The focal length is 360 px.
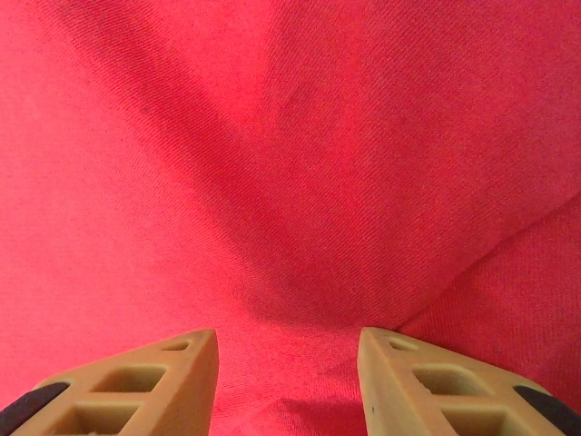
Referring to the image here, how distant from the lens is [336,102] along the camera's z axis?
0.246 ft

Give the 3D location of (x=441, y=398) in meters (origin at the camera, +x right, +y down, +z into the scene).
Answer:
(0.026, 0.031, 0.060)

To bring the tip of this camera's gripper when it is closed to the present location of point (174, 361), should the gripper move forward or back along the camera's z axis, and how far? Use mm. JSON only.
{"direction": "back", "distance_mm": 21}

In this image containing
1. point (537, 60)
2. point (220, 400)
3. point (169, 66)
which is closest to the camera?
point (537, 60)

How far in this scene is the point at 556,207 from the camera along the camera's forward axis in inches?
2.72

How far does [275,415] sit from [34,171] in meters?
0.108

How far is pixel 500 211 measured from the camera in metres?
0.072

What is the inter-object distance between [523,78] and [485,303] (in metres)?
0.047

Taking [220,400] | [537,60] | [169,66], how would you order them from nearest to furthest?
[537,60], [169,66], [220,400]

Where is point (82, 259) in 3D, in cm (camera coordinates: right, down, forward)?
(-6.9, 1.4, 11.8)

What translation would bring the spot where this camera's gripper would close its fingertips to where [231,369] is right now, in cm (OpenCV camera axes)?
(-1.9, 1.5, 2.1)

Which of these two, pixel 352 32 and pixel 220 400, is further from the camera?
pixel 220 400

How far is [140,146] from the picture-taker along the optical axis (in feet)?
0.300

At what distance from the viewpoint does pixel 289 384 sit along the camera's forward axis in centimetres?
11.2

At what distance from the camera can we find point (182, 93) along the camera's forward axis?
85 mm

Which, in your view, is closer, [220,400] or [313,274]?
[313,274]

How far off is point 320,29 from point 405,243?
0.048m

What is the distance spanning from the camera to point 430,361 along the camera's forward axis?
73mm

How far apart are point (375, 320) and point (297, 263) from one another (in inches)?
0.95

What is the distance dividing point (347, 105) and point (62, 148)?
0.266ft

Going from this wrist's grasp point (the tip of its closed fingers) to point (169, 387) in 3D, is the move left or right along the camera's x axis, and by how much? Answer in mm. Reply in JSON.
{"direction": "left", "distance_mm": 22}

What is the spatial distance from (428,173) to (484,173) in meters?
0.010

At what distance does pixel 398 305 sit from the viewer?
0.281 ft

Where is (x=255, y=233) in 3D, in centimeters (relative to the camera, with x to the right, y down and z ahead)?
(-0.8, 0.5, 9.1)

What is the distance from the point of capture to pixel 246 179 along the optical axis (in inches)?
3.46

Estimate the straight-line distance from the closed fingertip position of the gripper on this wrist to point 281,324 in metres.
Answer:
0.009

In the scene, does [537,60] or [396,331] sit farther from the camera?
[396,331]
